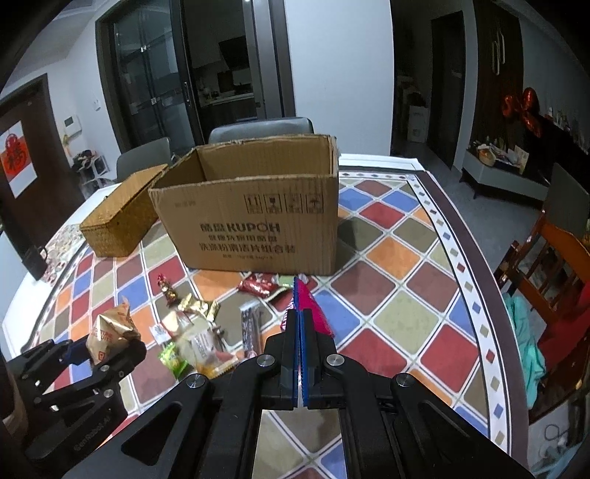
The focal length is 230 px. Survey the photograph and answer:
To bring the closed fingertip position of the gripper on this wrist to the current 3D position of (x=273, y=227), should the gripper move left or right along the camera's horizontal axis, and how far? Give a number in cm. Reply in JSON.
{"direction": "left", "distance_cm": 2.9}

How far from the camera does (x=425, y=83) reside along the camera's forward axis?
87.59 inches

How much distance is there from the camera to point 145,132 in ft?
4.562

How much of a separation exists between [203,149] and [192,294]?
23.5cm

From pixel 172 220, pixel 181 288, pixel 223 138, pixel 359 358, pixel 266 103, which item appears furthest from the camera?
pixel 266 103

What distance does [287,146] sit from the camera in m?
0.315

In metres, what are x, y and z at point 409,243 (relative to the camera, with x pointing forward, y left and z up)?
(0.337, -0.180, 0.017)

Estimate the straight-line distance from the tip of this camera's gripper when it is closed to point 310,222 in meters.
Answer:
0.130

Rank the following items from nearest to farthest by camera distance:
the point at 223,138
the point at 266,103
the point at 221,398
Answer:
the point at 221,398, the point at 223,138, the point at 266,103

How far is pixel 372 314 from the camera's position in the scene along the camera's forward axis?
25.9 centimetres

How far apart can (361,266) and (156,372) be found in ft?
1.027

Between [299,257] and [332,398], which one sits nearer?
[332,398]

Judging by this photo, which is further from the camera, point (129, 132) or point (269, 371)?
point (129, 132)

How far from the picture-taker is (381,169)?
543mm

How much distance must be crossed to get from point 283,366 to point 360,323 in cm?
19.5

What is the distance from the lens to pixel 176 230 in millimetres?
271

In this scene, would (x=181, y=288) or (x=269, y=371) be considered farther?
(x=181, y=288)

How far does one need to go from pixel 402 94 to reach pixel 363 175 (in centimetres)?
328.8

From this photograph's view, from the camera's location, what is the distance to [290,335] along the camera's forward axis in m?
0.096

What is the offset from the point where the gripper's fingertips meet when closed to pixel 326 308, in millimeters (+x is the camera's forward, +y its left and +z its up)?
(142, -33, -31)

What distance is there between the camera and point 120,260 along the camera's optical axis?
0.375m

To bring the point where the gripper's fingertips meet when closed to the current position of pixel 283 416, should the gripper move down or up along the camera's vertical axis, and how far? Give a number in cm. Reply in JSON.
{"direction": "down", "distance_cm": 12.5}

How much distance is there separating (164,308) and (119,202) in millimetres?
281

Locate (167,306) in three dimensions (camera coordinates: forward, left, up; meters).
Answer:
(0.289, 0.192, -0.077)

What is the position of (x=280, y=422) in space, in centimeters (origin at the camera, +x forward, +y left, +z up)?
(17.8, 1.8, -16.6)

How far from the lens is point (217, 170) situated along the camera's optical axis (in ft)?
1.165

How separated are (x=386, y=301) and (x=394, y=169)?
1.370 feet
